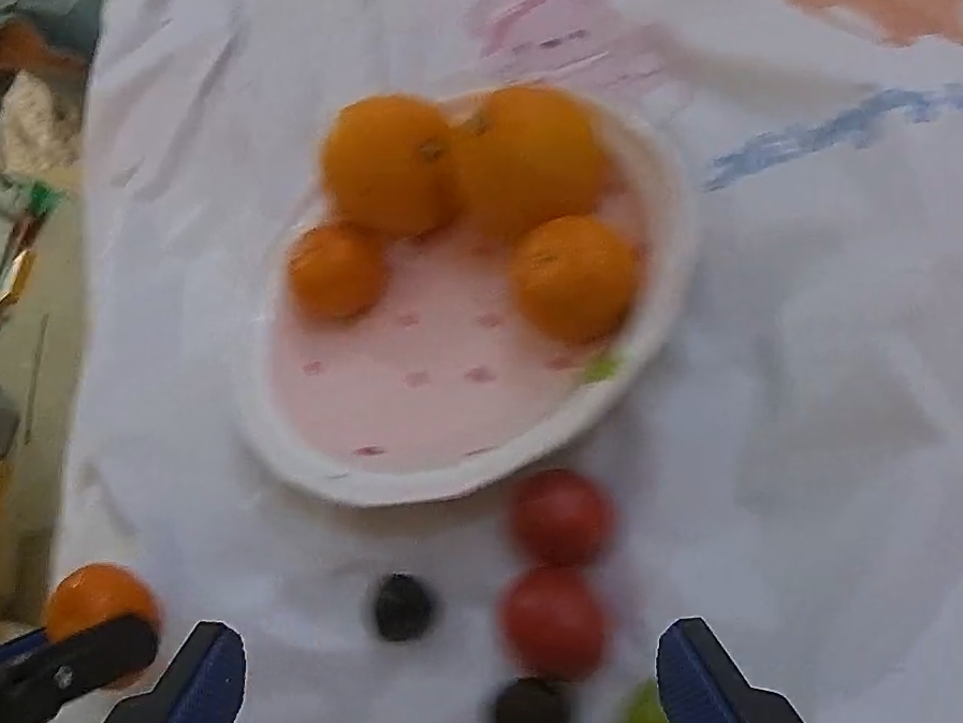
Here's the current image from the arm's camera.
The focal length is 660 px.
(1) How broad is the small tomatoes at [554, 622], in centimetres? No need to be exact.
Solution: 3 cm
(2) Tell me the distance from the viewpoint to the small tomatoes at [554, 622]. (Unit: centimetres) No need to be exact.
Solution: 18 cm
